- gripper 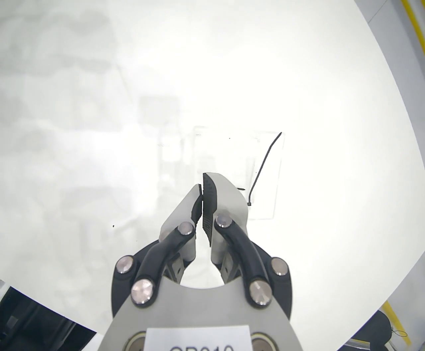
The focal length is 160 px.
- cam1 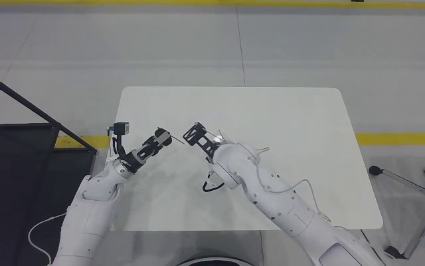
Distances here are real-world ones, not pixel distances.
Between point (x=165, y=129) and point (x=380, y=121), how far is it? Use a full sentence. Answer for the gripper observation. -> The estimated distance from point (x=165, y=129) to point (x=380, y=121) is 33.1 cm.
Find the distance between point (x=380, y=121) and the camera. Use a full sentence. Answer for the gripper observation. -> Point (x=380, y=121) sits 23.5 cm from the camera.
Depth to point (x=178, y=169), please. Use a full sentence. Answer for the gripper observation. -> The camera sees point (x=178, y=169) at a depth of 19.1 cm.
